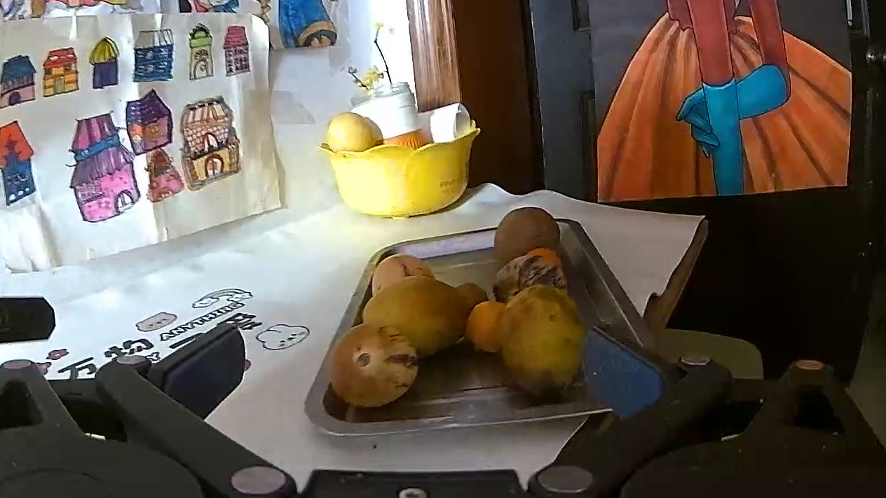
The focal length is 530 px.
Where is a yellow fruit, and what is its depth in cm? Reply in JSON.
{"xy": [350, 133], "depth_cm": 59.6}
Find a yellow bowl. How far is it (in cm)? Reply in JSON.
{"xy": [390, 180], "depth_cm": 61.4}
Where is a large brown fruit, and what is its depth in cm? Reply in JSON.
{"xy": [373, 363], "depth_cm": 27.7}
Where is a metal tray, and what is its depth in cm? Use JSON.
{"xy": [460, 389], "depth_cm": 29.3}
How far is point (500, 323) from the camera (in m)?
0.291
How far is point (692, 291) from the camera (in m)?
0.947
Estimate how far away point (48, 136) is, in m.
0.437
